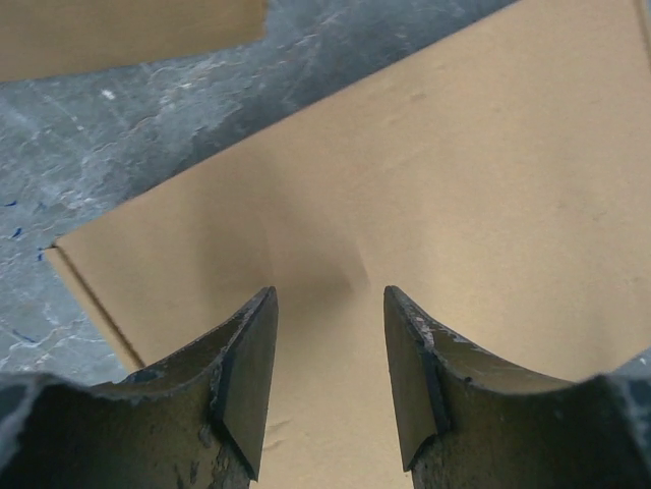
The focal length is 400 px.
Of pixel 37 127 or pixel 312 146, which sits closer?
pixel 312 146

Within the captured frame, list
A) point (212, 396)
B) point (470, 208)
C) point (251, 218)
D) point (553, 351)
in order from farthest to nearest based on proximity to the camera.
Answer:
point (553, 351) → point (470, 208) → point (251, 218) → point (212, 396)

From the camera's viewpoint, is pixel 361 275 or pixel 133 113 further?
pixel 133 113

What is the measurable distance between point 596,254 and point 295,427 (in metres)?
0.166

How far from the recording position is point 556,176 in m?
0.181

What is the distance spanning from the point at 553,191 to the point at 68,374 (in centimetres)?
25.5

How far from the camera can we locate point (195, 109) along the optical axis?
19.2 cm

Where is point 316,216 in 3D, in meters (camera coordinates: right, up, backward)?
(-0.006, 0.011, -0.158)

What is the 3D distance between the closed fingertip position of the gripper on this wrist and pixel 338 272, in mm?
17

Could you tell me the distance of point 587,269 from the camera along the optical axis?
19.4 cm

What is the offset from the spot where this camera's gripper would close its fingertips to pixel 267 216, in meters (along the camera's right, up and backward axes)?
(-0.023, 0.030, -0.004)

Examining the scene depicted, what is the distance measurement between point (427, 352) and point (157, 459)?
5.5cm

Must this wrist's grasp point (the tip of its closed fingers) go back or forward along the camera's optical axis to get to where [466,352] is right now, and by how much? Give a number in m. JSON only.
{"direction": "back", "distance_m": 0.064}

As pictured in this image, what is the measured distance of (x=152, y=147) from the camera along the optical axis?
0.191m

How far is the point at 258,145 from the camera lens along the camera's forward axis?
148mm

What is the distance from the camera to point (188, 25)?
16.0 centimetres

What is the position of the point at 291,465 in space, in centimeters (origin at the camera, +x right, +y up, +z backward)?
(-1.8, -9.7, -17.3)

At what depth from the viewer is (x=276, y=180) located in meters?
0.152

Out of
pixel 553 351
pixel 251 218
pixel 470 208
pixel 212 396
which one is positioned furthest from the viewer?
pixel 553 351

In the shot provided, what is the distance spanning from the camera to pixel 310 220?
15.8cm

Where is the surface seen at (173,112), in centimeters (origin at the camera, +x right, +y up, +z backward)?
(-7.6, 6.3, -19.0)

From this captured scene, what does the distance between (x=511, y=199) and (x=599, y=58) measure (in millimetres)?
75

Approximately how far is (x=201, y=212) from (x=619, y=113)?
0.634 ft

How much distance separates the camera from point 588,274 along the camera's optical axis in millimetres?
195

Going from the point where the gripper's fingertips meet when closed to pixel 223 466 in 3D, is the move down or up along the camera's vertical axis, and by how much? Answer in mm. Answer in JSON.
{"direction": "down", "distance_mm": 24}

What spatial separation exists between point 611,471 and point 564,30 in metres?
0.194

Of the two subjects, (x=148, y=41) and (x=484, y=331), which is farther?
(x=484, y=331)
